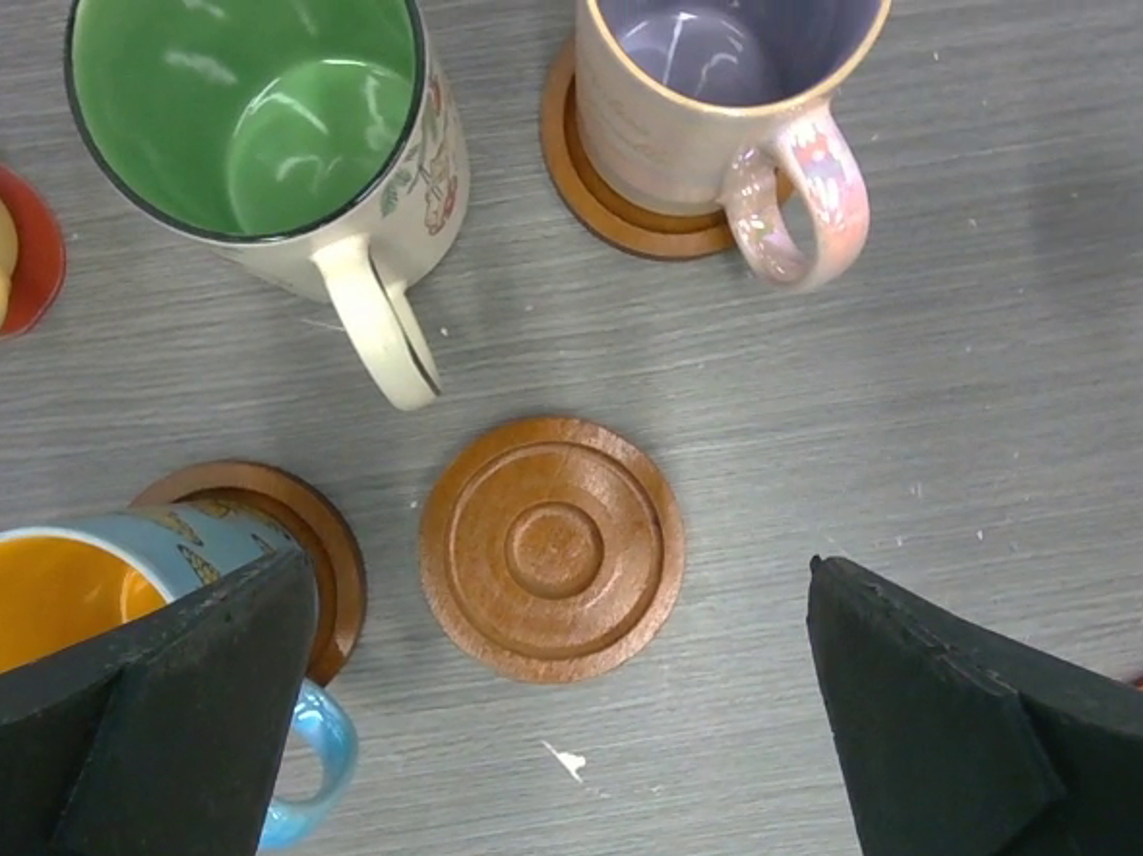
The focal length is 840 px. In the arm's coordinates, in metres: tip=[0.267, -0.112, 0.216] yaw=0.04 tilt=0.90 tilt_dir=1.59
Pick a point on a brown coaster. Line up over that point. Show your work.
Brown coaster: at (553, 537)
Spot straight below the gripper: (557, 524)
Error right in the image ≈ -0.001 m
Error up in the image ≈ -0.006 m
Image right, in the arm's axes = (cos(yaw), sin(yaw)) = (cos(0.04), sin(0.04)) = (0.999, 0.040)
Image up, in the arm's axes = (-sin(yaw), cos(yaw)) = (-0.040, 0.999)
Move = error right * image right + error up * image up = -0.001 * (0.999, 0.040) + (-0.006) * (-0.040, 0.999) = (-0.001, -0.006) m
Goal = tip + move = (0.267, -0.112) + (-0.001, -0.006) = (0.266, -0.118) m
Length of the move = sqrt((-0.001)^2 + (-0.006)^2) = 0.006 m
Lined up already (within 0.02 m)? 0.006 < 0.02, so yes
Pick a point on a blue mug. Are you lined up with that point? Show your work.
Blue mug: at (51, 581)
Spot straight below the gripper: (557, 524)
Error right in the image ≈ -0.165 m
Error up in the image ≈ -0.015 m
Image right, in the arm's axes = (cos(yaw), sin(yaw)) = (cos(0.04), sin(0.04)) = (0.999, 0.040)
Image up, in the arm's axes = (-sin(yaw), cos(yaw)) = (-0.040, 0.999)
Move = error right * image right + error up * image up = -0.165 * (0.999, 0.040) + (-0.015) * (-0.040, 0.999) = (-0.164, -0.022) m
Goal = tip + move = (0.267, -0.112) + (-0.164, -0.022) = (0.103, -0.134) m
Length of the move = sqrt((-0.164)^2 + (-0.022)^2) = 0.165 m
Lined up (within 0.02 m)? 0.165 >= 0.02, so no
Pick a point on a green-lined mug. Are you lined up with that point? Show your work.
Green-lined mug: at (268, 121)
Spot straight below the gripper: (557, 524)
Error right in the image ≈ -0.114 m
Error up in the image ≈ 0.160 m
Image right, in the arm's axes = (cos(yaw), sin(yaw)) = (cos(0.04), sin(0.04)) = (0.999, 0.040)
Image up, in the arm's axes = (-sin(yaw), cos(yaw)) = (-0.040, 0.999)
Move = error right * image right + error up * image up = -0.114 * (0.999, 0.040) + 0.160 * (-0.040, 0.999) = (-0.120, 0.155) m
Goal = tip + move = (0.267, -0.112) + (-0.120, 0.155) = (0.147, 0.043) m
Length of the move = sqrt((-0.120)^2 + 0.155^2) = 0.196 m
Lined up (within 0.02 m)? 0.196 >= 0.02, so no
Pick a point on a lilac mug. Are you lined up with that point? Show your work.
Lilac mug: at (708, 76)
Spot straight below the gripper: (557, 524)
Error right in the image ≈ 0.062 m
Error up in the image ≈ 0.184 m
Image right, in the arm's axes = (cos(yaw), sin(yaw)) = (cos(0.04), sin(0.04)) = (0.999, 0.040)
Image up, in the arm's axes = (-sin(yaw), cos(yaw)) = (-0.040, 0.999)
Move = error right * image right + error up * image up = 0.062 * (0.999, 0.040) + 0.184 * (-0.040, 0.999) = (0.055, 0.186) m
Goal = tip + move = (0.267, -0.112) + (0.055, 0.186) = (0.322, 0.074) m
Length of the move = sqrt(0.055^2 + 0.186^2) = 0.194 m
Lined up (within 0.02 m)? 0.194 >= 0.02, so no
